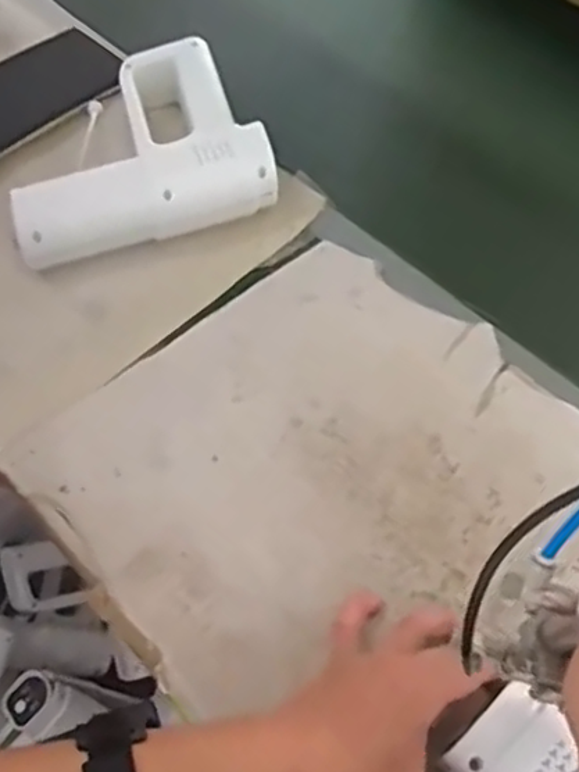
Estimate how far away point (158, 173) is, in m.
0.632
